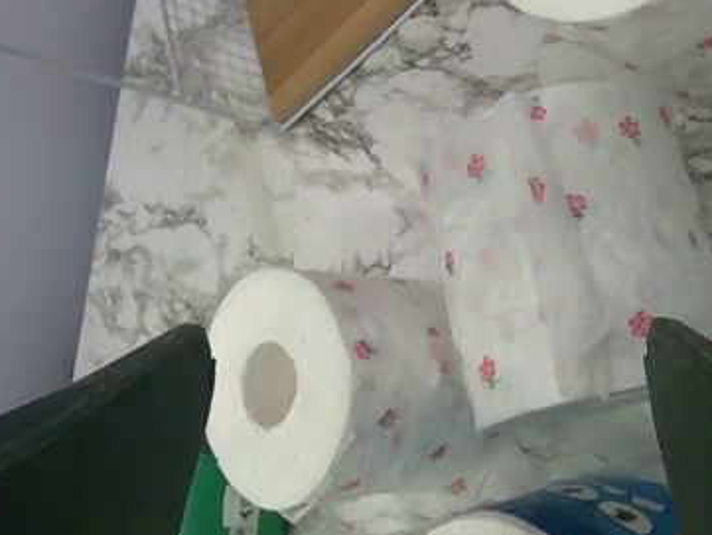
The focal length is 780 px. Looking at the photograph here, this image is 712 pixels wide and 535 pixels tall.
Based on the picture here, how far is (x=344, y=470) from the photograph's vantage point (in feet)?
1.082

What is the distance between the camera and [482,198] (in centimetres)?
28.6

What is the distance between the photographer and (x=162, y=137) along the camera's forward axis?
68.8 centimetres

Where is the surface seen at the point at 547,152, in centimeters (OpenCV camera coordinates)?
(6.9, -4.1, 27.2)

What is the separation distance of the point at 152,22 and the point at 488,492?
0.529 m

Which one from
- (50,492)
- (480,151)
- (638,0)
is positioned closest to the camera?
(50,492)

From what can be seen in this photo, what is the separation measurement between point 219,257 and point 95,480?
1.662 feet

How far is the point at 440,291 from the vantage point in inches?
15.99

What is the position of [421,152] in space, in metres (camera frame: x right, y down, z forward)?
(0.039, -0.068, 0.458)

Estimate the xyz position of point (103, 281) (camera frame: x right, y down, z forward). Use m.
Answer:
(-0.228, 0.012, 0.744)

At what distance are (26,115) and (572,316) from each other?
65.2 centimetres

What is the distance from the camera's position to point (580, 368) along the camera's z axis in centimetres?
25.2

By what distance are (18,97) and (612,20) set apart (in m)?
0.650

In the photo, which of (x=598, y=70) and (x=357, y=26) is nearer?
(x=598, y=70)

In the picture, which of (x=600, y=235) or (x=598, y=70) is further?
(x=598, y=70)

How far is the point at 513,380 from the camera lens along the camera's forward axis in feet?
0.889

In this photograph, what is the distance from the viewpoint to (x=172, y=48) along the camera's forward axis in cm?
67.8

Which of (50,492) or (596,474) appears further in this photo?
(596,474)

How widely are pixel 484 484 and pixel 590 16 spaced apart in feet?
0.831

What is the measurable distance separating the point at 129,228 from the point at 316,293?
425mm

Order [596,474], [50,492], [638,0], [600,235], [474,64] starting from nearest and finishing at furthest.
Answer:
1. [50,492]
2. [638,0]
3. [600,235]
4. [596,474]
5. [474,64]

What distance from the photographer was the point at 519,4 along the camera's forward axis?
0.879ft

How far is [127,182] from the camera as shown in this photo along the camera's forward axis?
729 mm
